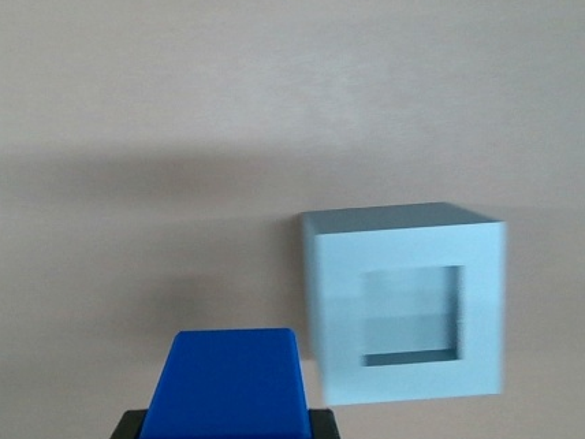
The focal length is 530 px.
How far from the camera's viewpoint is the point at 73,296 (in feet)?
1.085

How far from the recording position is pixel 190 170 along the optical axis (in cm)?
32.5

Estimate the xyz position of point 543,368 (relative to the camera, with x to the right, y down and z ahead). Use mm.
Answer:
(171, 102, 362)

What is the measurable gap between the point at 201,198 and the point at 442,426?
0.743ft

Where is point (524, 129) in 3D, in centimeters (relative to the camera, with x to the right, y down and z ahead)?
(14.4, -5.6, 33.7)

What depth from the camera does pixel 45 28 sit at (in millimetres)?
306

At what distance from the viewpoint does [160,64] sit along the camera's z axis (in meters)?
0.315

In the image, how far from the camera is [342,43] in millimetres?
321

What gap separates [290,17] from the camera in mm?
316

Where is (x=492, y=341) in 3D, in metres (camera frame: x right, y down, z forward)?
(0.102, 0.062, 0.270)

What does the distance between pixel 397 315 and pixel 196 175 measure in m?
0.147

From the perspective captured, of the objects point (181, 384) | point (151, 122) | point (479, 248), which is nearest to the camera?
point (181, 384)

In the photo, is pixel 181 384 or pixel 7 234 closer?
pixel 181 384

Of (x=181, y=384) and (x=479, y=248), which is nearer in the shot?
(x=181, y=384)

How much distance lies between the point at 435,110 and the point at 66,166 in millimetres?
230

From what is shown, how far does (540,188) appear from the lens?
1.126 feet

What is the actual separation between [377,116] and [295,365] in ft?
0.674

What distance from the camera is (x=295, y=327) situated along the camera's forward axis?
1.130 feet

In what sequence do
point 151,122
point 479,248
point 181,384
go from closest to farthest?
point 181,384 < point 479,248 < point 151,122

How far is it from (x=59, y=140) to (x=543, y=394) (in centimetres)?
36.1

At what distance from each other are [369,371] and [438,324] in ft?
0.141

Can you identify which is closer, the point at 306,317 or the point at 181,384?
the point at 181,384

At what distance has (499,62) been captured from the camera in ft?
1.081
